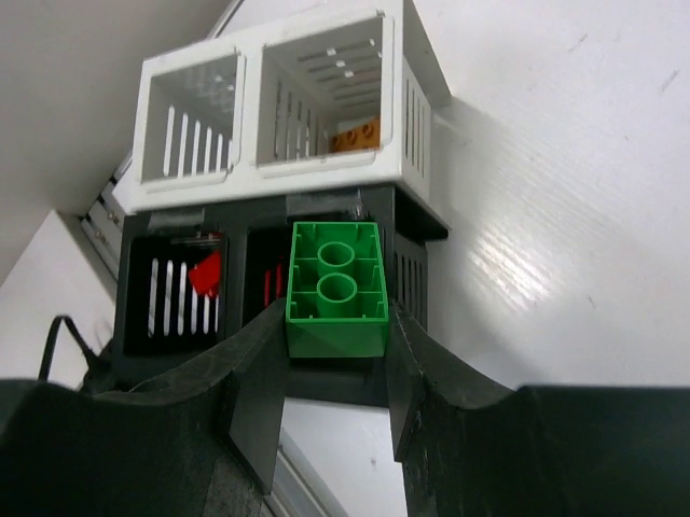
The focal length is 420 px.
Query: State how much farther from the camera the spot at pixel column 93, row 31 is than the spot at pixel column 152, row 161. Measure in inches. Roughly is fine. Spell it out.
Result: five inches
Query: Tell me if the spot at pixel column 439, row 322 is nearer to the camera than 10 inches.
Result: no
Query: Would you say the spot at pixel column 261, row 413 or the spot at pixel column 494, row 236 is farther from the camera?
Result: the spot at pixel column 494, row 236
